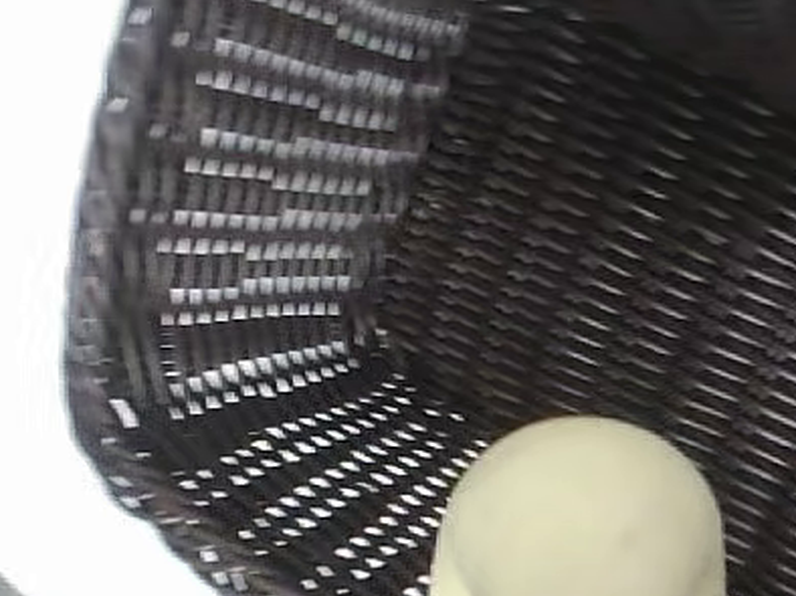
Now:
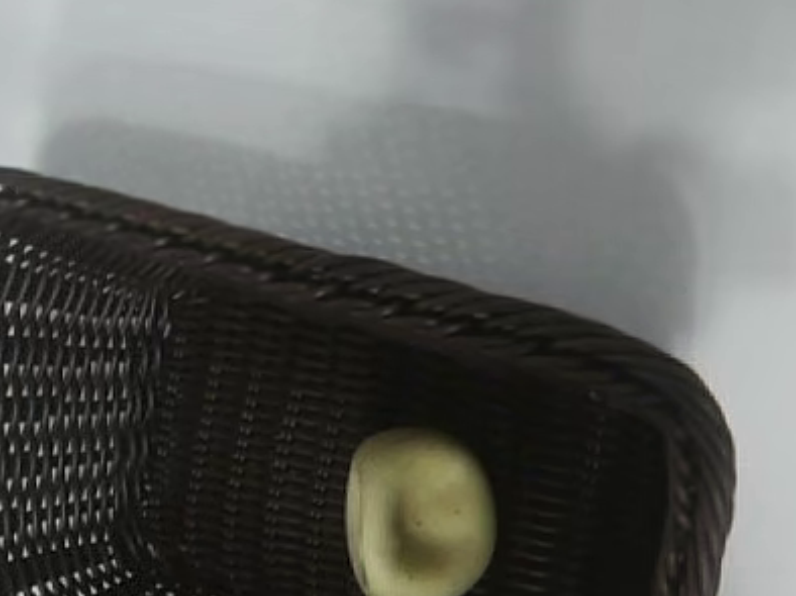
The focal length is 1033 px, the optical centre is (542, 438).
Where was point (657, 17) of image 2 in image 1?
out of view
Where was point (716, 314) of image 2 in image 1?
out of view
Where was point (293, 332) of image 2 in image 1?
[644, 79]
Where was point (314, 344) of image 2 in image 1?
[671, 102]
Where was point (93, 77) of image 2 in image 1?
out of view
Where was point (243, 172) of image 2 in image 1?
out of view
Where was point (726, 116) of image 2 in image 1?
out of view
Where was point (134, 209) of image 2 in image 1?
out of view
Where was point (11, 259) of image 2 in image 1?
out of view
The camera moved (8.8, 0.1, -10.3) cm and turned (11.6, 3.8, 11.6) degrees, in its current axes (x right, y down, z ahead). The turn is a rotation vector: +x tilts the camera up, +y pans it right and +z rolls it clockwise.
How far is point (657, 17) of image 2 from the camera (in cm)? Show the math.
Match in image 1: out of view, so can't triangulate
Estimated depth ~ 35.0 cm
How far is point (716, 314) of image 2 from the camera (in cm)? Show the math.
Match in image 1: out of view, so can't triangulate
Estimated depth ~ 34.3 cm
